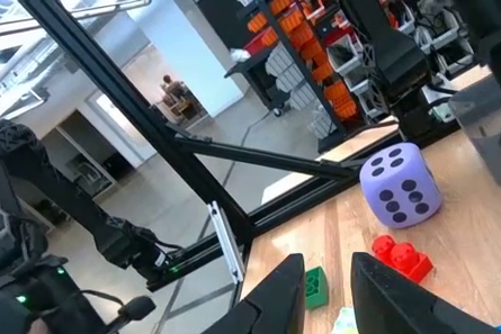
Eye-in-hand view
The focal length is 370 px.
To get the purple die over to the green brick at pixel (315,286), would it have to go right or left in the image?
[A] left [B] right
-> [A]
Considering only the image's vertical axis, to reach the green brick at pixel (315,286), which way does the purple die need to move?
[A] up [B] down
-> [B]
